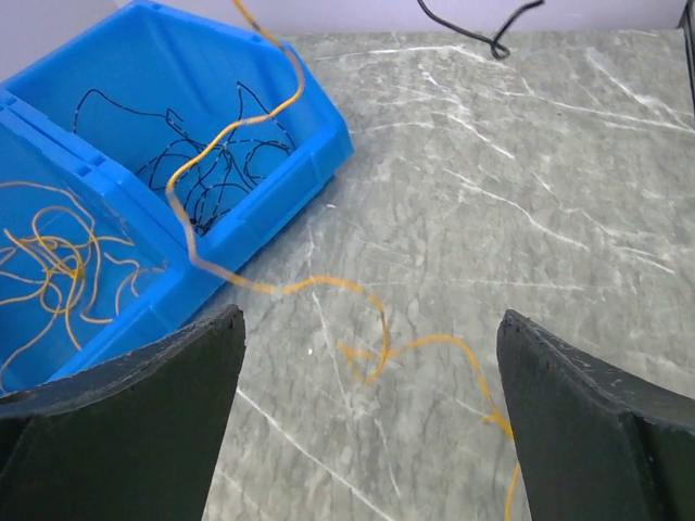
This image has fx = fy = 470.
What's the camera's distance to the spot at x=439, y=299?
32.0 centimeters

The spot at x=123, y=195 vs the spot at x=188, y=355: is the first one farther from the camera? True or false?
true

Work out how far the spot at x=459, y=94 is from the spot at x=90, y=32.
32.9 centimeters

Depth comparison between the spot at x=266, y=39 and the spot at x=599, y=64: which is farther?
the spot at x=599, y=64

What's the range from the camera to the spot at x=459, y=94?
43.9 centimeters

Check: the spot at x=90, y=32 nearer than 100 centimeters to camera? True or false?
true

